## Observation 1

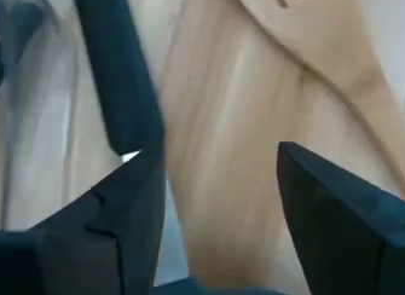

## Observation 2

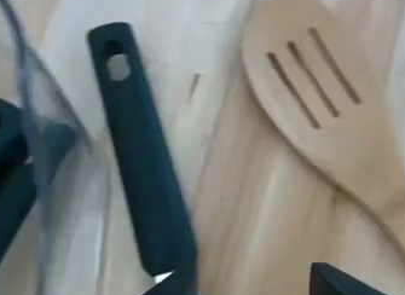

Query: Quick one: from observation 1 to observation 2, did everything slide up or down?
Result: down
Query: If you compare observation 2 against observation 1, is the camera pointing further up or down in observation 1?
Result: down
